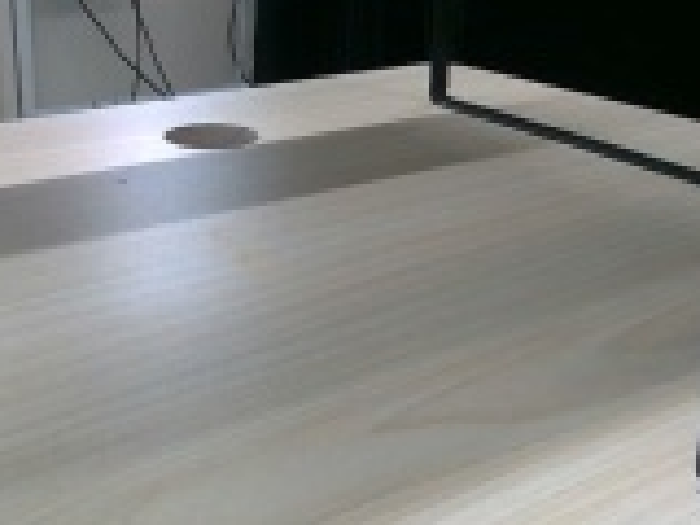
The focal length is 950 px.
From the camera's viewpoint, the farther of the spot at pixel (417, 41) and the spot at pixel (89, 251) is the spot at pixel (417, 41).
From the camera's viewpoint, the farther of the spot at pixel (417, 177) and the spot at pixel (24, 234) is the spot at pixel (417, 177).
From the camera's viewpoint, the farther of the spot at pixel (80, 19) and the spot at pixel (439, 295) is the spot at pixel (80, 19).
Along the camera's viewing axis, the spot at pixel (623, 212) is 56 cm out.
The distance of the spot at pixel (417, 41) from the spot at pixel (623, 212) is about 85 cm.
